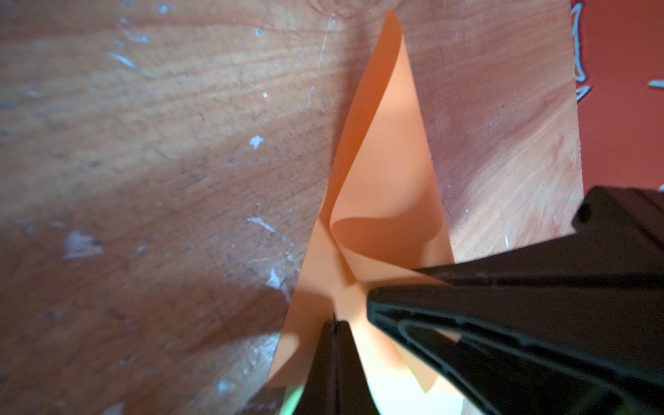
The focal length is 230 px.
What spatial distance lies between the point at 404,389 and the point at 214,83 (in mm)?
158

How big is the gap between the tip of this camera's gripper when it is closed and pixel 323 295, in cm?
1.6

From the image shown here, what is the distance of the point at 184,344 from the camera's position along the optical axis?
0.222 ft

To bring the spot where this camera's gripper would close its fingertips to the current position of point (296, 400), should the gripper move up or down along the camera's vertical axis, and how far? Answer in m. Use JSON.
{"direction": "down", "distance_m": 0.021}

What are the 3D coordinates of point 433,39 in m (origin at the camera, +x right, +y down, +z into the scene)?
(0.058, -0.089, 0.135)

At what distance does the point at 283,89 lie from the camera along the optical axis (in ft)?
0.27

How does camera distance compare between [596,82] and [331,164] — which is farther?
[596,82]

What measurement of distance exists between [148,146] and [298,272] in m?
0.06

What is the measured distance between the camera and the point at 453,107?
14.9 cm

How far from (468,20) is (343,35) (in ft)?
0.39

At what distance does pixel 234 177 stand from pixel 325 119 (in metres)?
0.04

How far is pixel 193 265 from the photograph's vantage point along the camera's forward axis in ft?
0.23

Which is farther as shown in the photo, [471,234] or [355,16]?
[471,234]

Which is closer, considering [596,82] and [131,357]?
[131,357]

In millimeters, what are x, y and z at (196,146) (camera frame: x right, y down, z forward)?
(-40, -16, 68)

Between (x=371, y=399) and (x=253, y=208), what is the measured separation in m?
0.06

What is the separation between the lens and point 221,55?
0.234ft

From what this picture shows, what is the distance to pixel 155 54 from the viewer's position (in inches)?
2.45

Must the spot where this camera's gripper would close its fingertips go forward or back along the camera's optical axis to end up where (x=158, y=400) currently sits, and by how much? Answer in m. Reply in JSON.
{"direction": "back", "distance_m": 0.031}

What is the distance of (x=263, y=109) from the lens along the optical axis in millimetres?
79

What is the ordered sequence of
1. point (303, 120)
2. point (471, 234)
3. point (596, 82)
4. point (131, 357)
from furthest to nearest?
point (596, 82), point (471, 234), point (303, 120), point (131, 357)

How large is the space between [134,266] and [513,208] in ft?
0.86

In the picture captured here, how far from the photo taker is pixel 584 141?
0.42m

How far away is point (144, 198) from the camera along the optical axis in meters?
0.06

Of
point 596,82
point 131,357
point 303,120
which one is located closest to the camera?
point 131,357

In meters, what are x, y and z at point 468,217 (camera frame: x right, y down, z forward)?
(0.094, 0.010, 0.163)

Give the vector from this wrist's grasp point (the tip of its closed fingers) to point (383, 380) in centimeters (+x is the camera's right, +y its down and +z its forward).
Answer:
(2.4, 3.2, 1.9)
